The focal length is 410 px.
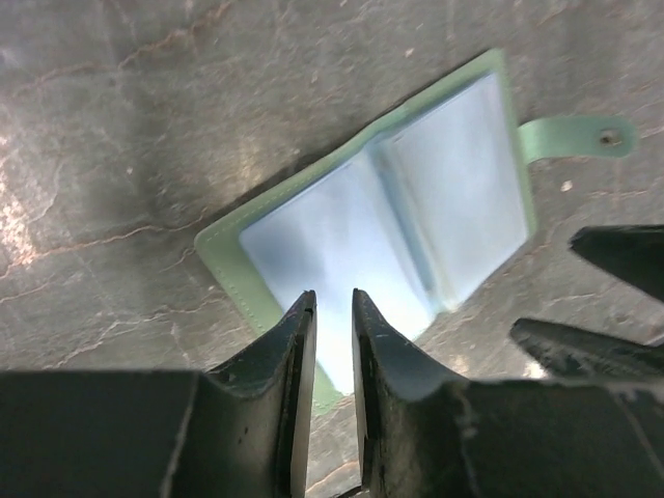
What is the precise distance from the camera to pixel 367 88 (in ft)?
0.531

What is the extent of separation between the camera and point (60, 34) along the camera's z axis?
11.3 cm

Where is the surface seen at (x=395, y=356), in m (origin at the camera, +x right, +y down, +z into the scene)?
(0.012, 0.023, 0.088)

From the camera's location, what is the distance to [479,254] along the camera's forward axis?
0.205m

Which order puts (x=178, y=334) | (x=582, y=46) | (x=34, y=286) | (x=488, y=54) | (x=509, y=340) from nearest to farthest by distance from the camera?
1. (x=34, y=286)
2. (x=178, y=334)
3. (x=488, y=54)
4. (x=582, y=46)
5. (x=509, y=340)

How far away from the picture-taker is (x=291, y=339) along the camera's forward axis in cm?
9.8

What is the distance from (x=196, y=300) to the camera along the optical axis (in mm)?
152

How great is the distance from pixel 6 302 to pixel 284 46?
0.402 ft

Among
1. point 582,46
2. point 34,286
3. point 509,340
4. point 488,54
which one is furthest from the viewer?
point 509,340

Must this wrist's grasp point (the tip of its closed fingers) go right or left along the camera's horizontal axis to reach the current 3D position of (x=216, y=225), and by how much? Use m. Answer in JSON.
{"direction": "left", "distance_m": 0.042}

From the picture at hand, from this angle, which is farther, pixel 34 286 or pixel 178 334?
pixel 178 334

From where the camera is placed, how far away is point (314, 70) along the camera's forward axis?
0.150 meters

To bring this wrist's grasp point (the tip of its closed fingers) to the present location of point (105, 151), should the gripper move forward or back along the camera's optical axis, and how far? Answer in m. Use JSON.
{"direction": "back", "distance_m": 0.024}

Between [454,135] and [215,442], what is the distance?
16.8 cm

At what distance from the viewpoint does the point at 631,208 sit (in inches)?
11.05

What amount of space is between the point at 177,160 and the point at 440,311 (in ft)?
0.462

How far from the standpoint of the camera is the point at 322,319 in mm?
173

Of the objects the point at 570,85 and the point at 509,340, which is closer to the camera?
the point at 570,85

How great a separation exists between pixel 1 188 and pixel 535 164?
233mm

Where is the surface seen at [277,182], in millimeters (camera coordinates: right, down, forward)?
(-23, -26, 155)

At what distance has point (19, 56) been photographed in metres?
0.110

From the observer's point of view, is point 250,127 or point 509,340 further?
point 509,340

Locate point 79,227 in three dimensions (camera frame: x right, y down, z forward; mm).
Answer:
(-82, -7, 128)

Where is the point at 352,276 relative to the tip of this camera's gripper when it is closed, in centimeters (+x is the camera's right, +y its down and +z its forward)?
(0.8, -0.9, 2.3)

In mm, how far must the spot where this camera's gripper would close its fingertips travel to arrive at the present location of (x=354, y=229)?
34

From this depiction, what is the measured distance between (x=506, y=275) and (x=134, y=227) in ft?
0.639

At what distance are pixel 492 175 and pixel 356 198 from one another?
7.7 centimetres
